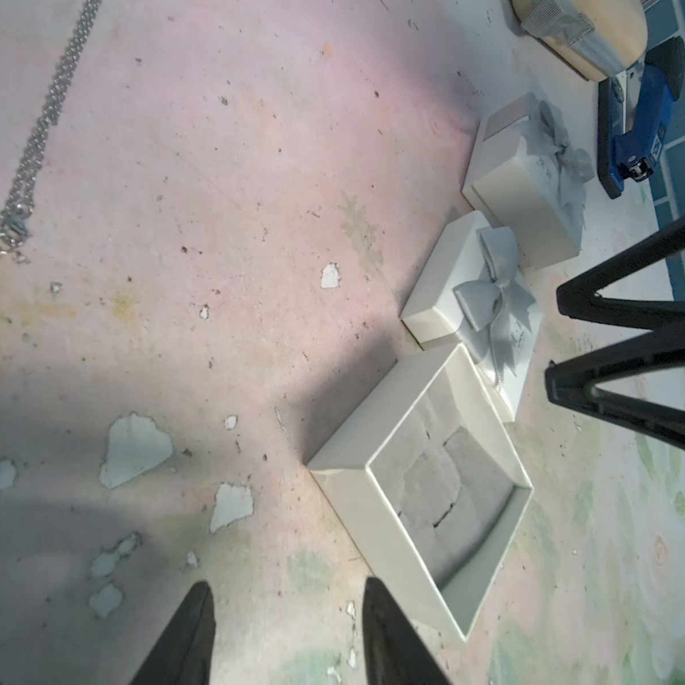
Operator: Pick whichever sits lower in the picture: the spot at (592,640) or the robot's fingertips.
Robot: The spot at (592,640)
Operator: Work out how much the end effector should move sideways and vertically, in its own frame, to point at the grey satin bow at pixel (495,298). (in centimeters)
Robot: 9.8 cm right / 3.3 cm up
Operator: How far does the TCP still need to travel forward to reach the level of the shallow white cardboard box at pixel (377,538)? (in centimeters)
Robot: 3.1 cm
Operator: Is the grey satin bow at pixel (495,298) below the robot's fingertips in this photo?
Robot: No
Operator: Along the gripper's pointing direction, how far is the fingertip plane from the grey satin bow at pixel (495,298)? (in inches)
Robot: 4.4 in
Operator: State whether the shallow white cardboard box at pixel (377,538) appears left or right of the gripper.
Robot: Right
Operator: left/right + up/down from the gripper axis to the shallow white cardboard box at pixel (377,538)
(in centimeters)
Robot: 3.1 cm right / 2.1 cm down
